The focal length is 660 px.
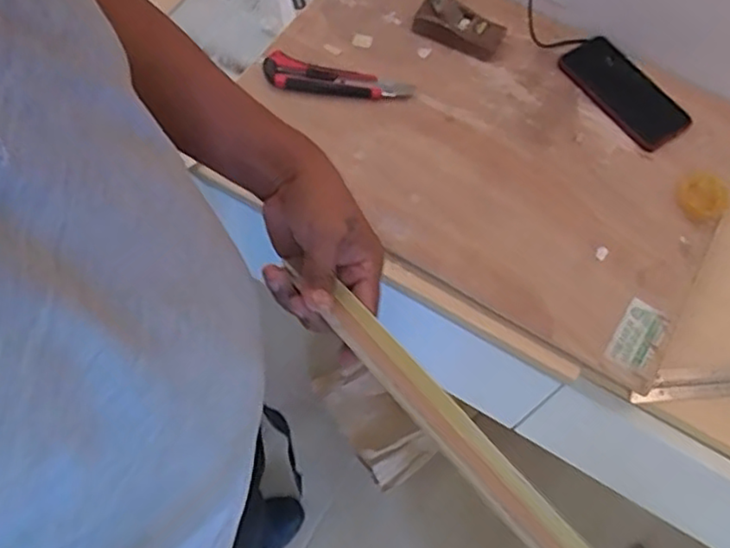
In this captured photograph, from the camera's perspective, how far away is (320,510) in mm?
1351

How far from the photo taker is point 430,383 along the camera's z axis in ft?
1.508

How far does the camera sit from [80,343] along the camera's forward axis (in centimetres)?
25.0

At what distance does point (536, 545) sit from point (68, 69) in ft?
1.138

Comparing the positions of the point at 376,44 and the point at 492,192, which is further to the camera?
the point at 376,44

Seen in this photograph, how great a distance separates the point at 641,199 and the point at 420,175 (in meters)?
0.240

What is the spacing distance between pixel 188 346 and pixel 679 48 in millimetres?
677

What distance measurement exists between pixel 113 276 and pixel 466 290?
44.0 centimetres

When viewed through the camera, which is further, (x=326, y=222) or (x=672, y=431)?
(x=672, y=431)

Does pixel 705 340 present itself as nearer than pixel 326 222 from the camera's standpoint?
No

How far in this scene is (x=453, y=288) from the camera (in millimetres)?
671

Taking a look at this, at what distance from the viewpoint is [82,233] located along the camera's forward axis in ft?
0.853

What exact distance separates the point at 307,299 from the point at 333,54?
40.9 centimetres

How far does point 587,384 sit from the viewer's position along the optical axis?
673 millimetres

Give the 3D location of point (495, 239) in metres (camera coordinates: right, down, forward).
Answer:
(0.133, -0.035, 0.681)

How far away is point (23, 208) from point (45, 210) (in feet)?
0.034

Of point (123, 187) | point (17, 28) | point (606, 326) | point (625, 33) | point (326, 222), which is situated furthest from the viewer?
point (625, 33)

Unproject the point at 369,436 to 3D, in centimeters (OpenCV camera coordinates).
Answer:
(0.8, 32.1, 130.7)

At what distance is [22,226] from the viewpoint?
9.05 inches

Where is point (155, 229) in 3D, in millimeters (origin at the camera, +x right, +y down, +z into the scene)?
(-99, -21, 311)

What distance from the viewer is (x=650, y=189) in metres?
0.725

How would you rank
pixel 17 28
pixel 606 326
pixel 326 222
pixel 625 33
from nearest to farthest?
pixel 17 28, pixel 326 222, pixel 606 326, pixel 625 33

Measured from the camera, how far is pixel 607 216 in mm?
709
